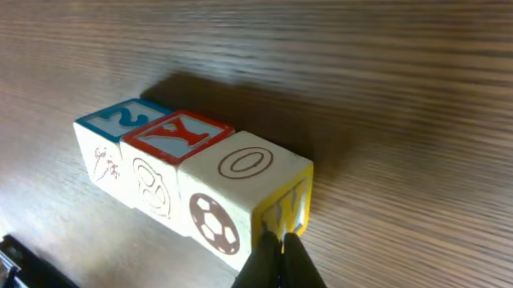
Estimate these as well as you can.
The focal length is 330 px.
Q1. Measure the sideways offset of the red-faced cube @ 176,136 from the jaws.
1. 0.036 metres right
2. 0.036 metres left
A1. 2

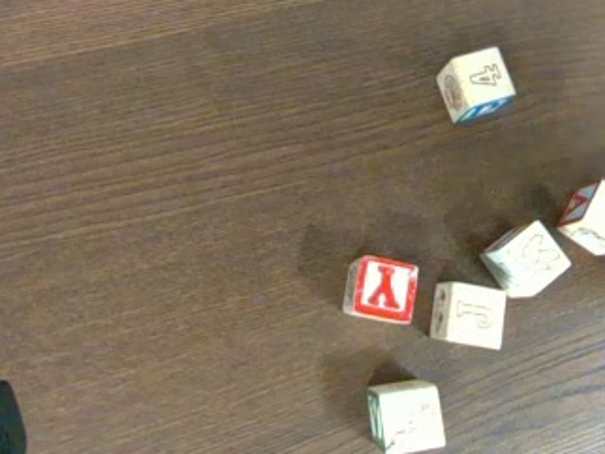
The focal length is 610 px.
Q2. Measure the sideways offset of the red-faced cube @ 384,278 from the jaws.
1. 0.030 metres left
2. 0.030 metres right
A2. 2

